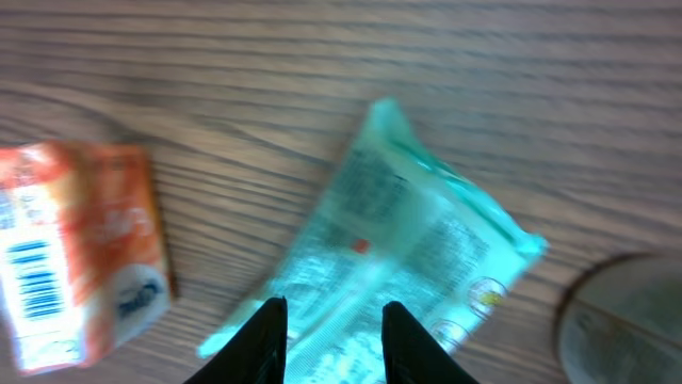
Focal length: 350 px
right shift needed to reach the orange packet at (x=83, y=261)?
Answer:
No.
You're trying to reach the green packet at (x=408, y=239). Move left or right? Answer in a sentence.
Answer:
The side of the gripper that the green packet at (x=408, y=239) is on is the right.
From the gripper's perspective, how far above or below its aim is the orange packet at (x=83, y=261)? Answer in a sentence.
Answer:
The vertical component of the orange packet at (x=83, y=261)'s offset from the gripper axis, in the wrist image, is 0.2 cm up.
Vertical misalignment, gripper frame, to the green packet at (x=408, y=239): how much and which way? Answer in a sentence.
Answer:
From the hand camera's perspective, the green packet at (x=408, y=239) is offset from the gripper centerline by 0.5 cm up.
